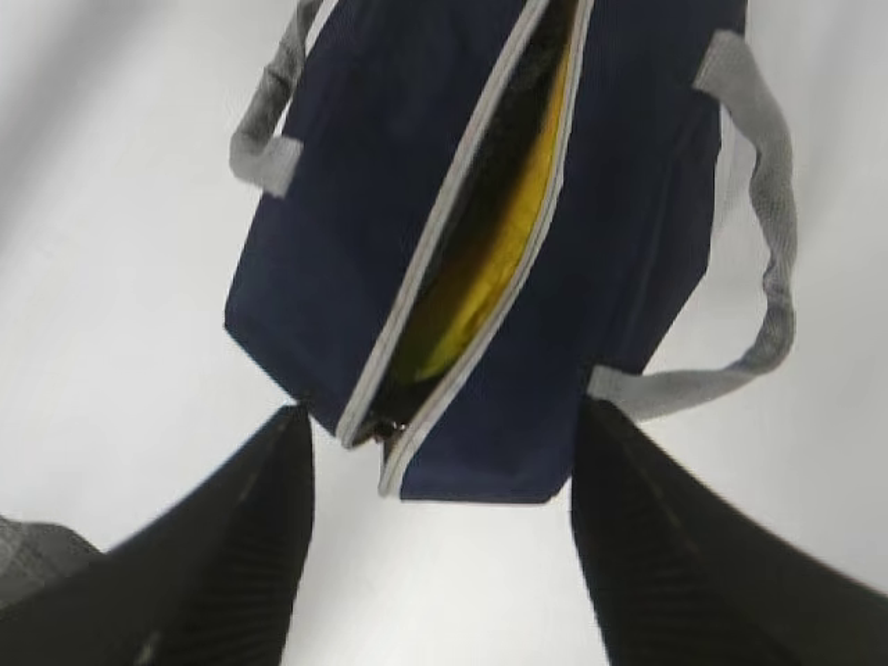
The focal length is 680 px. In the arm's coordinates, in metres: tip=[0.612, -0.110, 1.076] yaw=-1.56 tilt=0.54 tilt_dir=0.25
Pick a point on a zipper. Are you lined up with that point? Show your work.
Zipper: pixel (529, 20)
Going straight down, the gripper lands at: (477, 415)
Error right in the image ≈ 0.018 m
Error up in the image ≈ 0.131 m
Image right, in the arm's axes = (cos(yaw), sin(yaw)) = (cos(-1.56), sin(-1.56)) = (0.011, -1.000)
Image up, in the arm's axes = (-sin(yaw), cos(yaw)) = (1.000, 0.011)
Move = error right × image right + error up × image up = 0.018 × (0.011, -1.000) + 0.131 × (1.000, 0.011) = (0.131, -0.017) m
New position = tip + move = (0.612, -0.110) + (0.131, -0.017) = (0.743, -0.127) m
Distance to move = √(0.131² + (-0.017)²) = 0.132 m
Lined up (within 0.02 m)? 0.132 ≥ 0.02, so no
